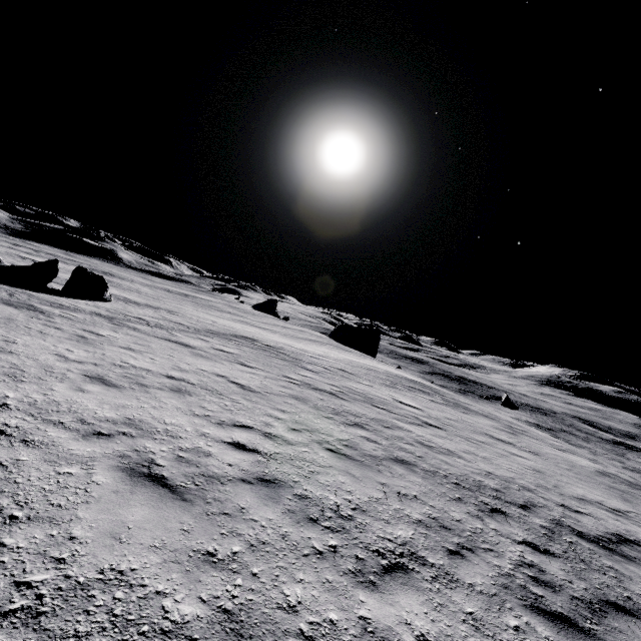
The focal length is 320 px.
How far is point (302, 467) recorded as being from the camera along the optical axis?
6.07 meters

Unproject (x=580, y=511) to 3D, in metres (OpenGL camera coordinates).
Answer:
(7.20, -5.28, -8.88)

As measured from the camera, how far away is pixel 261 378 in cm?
1224

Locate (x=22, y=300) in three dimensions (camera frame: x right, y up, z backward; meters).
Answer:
(-13.17, 0.86, -14.16)

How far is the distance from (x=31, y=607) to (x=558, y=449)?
2521 cm

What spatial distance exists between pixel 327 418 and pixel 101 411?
19.3 feet

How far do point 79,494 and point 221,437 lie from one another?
2.72 m

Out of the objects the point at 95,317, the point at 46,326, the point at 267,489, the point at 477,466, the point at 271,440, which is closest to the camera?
the point at 267,489

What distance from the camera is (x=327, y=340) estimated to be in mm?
60125

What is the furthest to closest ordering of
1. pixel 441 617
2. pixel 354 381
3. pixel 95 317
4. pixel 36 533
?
pixel 354 381 → pixel 95 317 → pixel 441 617 → pixel 36 533

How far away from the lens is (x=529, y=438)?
20.2 metres

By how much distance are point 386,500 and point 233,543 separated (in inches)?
124

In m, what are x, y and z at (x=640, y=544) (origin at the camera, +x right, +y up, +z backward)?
(7.96, -5.57, -7.97)

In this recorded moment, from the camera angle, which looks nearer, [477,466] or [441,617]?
[441,617]

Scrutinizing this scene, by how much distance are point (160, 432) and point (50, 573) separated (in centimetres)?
305

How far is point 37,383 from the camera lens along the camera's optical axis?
6.27 meters

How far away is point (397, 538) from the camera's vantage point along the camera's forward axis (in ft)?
15.8

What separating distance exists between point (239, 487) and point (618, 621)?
5796 mm

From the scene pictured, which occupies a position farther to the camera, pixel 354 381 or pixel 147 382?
pixel 354 381

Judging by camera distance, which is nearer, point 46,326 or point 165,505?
point 165,505

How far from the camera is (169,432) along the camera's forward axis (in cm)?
587

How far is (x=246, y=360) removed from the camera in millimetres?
15117

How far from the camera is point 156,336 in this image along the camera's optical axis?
15.0m
